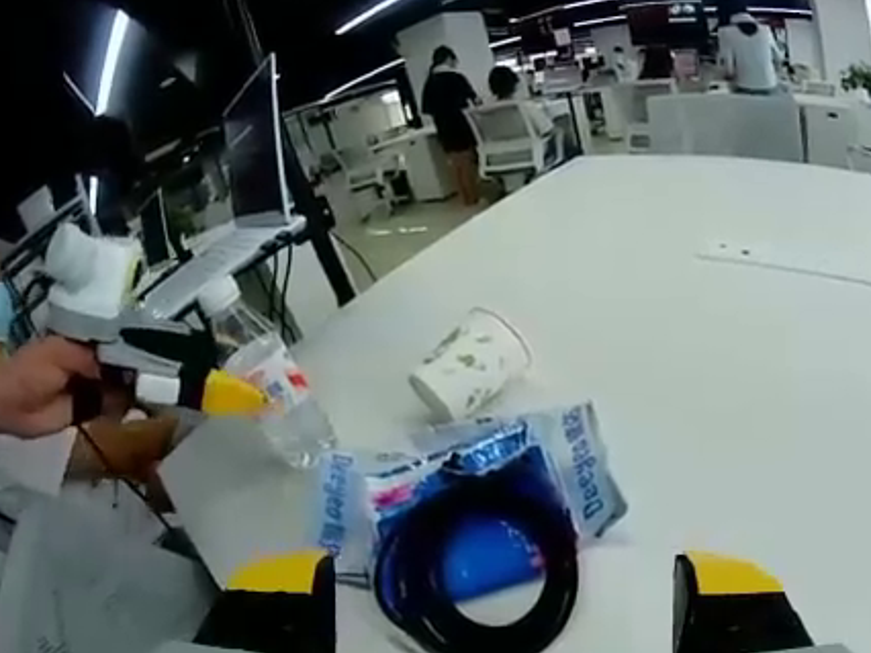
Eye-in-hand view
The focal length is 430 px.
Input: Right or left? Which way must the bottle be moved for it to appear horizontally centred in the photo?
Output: Right.
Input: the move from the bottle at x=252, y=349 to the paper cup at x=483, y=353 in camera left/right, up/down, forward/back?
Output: 16.7 cm right; 0.3 cm down; 4.7 cm forward.
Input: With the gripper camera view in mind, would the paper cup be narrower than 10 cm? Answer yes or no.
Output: Yes.
